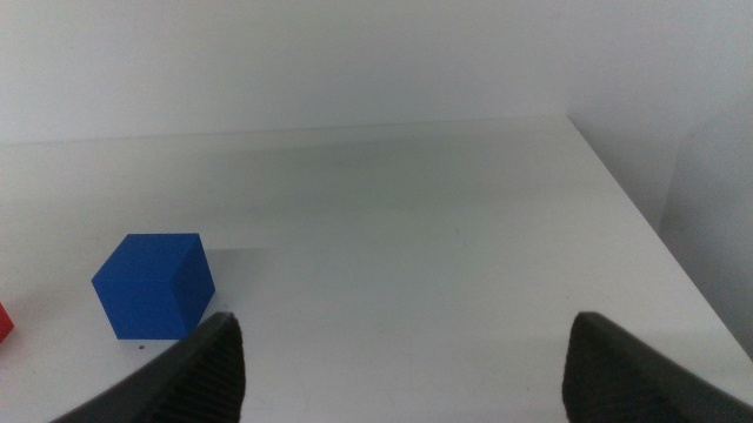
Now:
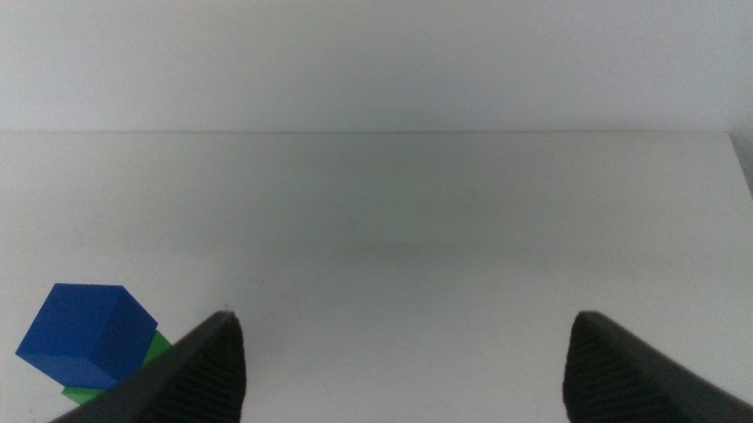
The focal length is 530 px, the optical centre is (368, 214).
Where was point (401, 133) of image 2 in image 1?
[268, 132]
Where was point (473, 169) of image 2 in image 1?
[336, 150]
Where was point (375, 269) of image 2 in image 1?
[228, 220]
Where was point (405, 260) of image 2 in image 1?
[261, 211]
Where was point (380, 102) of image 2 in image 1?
[245, 97]
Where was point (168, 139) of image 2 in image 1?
[18, 148]
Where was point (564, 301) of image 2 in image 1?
[421, 226]
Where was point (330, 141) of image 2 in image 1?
[194, 141]
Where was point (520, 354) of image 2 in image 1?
[376, 265]
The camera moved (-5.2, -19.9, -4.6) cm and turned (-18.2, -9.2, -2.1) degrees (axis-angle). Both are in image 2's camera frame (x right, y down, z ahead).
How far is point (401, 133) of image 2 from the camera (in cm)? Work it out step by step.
Same point in image 1: (268, 132)
Lens distortion: small
Without the rotation = (268, 132) rotated by (18.2, 9.2, 2.1) degrees = (356, -55)
Parallax in y = -55 − 133 = -188 px
Pixels from centre = -55 − 214 = -269 px
Depth = (focal length × move down − pixels from centre × move ahead) / parallax = (530 × (-19.9) − (-269) × (-4.6)) / (-188) = (-10547 − 1237.4) / (-188) = -11784.4 / (-188) = 62.7 cm
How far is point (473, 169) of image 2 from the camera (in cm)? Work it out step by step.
Same point in image 1: (336, 150)
Lens distortion: small
Without the rotation = (336, 150) rotated by (18.2, 9.2, 2.1) degrees = (429, -35)
Parallax in y = -35 − 169 = -204 px
Pixels from centre = -35 − 214 = -249 px
Depth = (focal length × move down − pixels from centre × move ahead) / parallax = (530 × (-19.9) − (-249) × (-4.6)) / (-204) = (-10547 − 1145.4) / (-204) = -11692.4 / (-204) = 57.3 cm
